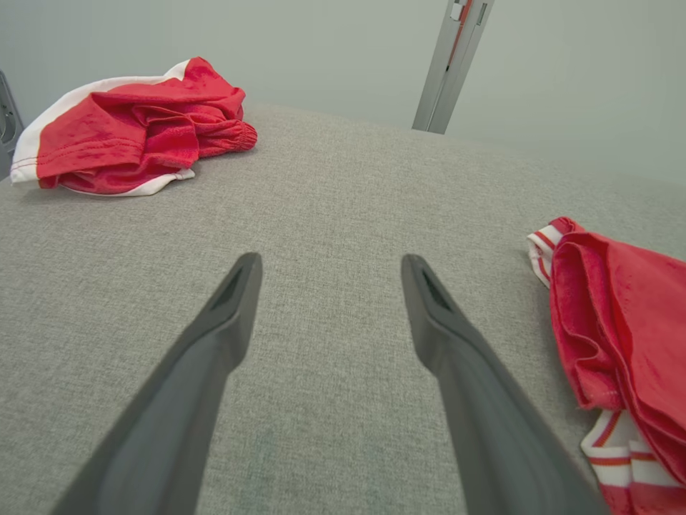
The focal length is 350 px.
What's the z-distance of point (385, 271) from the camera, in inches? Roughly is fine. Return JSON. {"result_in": 9}
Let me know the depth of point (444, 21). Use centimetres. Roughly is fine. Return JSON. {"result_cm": 62}
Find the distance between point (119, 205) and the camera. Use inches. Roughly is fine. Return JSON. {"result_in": 9}
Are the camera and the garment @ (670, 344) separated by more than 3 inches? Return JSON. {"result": true}
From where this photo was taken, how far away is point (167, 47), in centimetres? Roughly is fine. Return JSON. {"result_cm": 68}
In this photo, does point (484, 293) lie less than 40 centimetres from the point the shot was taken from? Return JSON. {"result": true}
